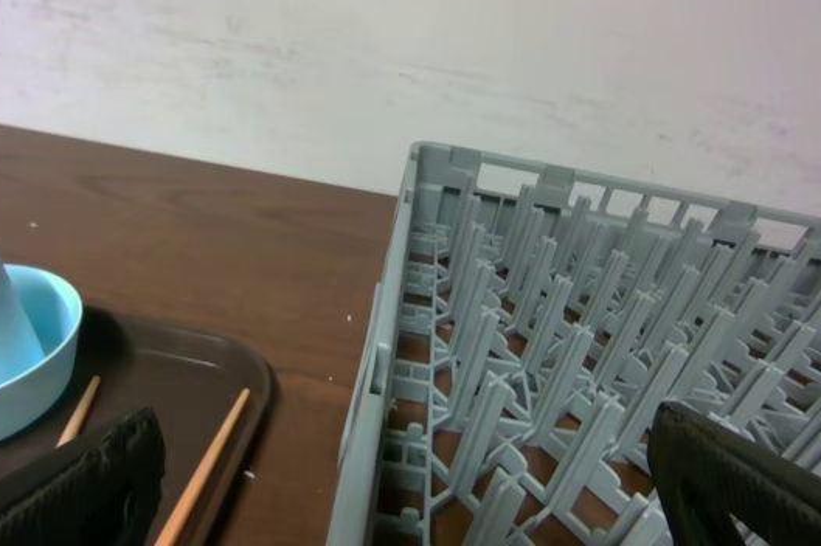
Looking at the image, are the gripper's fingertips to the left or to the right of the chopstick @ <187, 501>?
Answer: Right
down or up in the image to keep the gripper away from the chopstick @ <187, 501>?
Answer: Up
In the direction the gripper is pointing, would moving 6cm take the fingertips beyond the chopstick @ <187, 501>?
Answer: No
